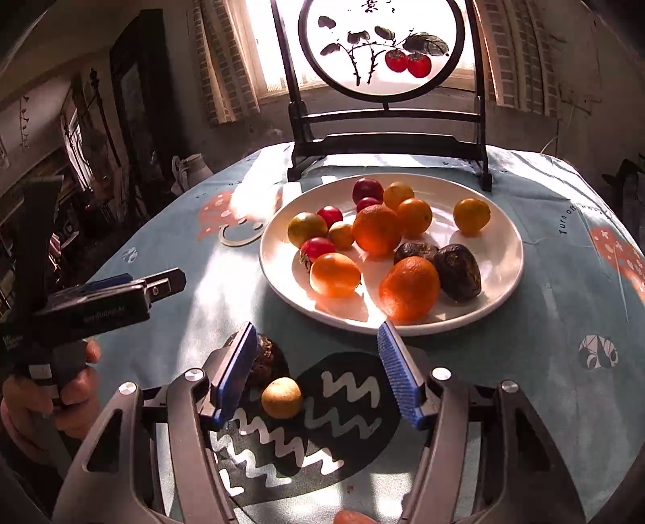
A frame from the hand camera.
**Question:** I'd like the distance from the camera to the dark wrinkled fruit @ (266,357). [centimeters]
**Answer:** 15.9 centimeters from the camera.

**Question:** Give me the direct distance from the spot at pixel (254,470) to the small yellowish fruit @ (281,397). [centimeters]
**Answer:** About 5.6 centimeters apart.

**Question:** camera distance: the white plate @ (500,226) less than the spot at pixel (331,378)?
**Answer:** no

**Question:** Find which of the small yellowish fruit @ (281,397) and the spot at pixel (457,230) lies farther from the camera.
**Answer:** Looks like the spot at pixel (457,230).

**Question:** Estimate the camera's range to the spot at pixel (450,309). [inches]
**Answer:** Maybe 6.4 inches.

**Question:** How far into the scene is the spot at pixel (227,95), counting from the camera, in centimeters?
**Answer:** Estimated at 93.1 centimeters.

